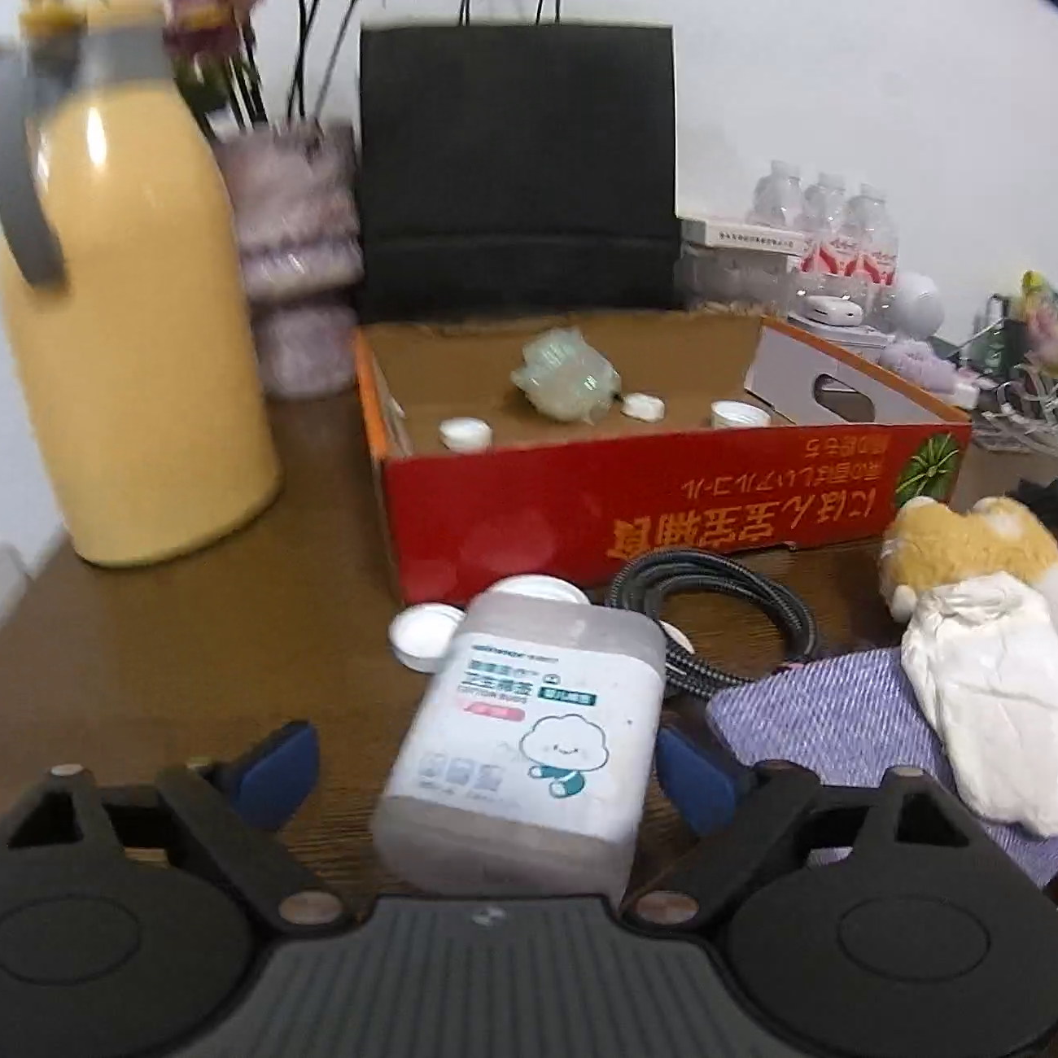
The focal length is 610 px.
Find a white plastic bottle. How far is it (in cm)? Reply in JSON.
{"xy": [519, 776], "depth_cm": 13.4}
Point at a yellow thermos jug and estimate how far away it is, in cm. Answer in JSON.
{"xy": [116, 251], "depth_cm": 19.9}
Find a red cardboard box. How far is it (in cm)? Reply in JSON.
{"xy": [569, 501], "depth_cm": 23.0}
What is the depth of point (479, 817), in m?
0.127
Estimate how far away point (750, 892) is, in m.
0.064
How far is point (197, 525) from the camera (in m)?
0.291
